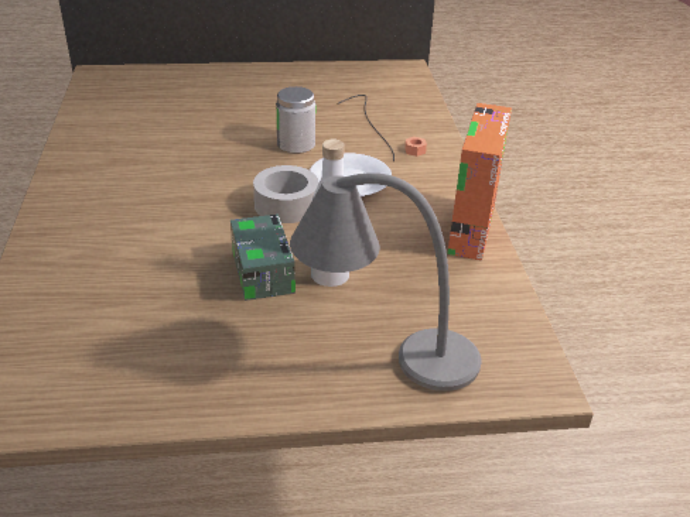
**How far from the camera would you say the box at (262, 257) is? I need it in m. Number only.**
1.15

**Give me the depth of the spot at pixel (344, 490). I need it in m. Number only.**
1.69

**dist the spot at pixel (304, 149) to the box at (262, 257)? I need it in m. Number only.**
0.42

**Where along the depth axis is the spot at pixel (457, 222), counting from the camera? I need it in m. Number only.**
1.23

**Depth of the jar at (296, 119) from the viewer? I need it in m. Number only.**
1.47

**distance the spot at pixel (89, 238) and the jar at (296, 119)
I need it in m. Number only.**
0.44

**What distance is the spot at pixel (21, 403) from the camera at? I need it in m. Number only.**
0.99

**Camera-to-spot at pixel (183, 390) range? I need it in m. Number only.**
1.02

